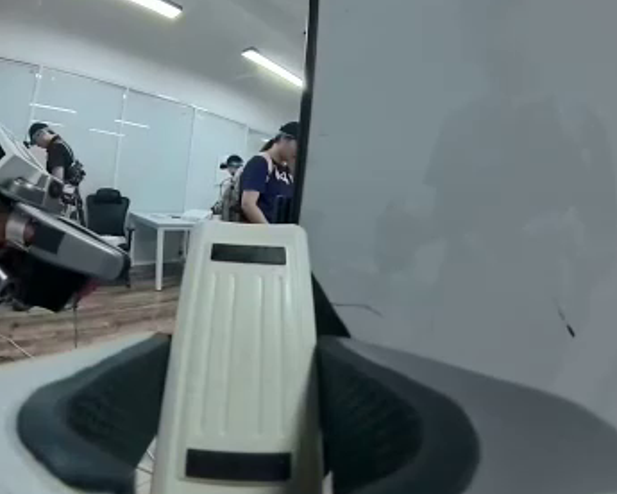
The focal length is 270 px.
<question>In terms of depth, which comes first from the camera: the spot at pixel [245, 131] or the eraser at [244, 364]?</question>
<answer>eraser at [244, 364]</answer>
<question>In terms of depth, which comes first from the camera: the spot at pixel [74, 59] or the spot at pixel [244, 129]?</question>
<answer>spot at pixel [74, 59]</answer>
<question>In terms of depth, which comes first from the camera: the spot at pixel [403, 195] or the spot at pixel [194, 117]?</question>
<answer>spot at pixel [403, 195]</answer>
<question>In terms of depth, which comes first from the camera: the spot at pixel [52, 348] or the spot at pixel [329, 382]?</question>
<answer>spot at pixel [329, 382]</answer>
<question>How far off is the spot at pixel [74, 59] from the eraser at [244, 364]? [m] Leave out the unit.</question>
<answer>4.43</answer>
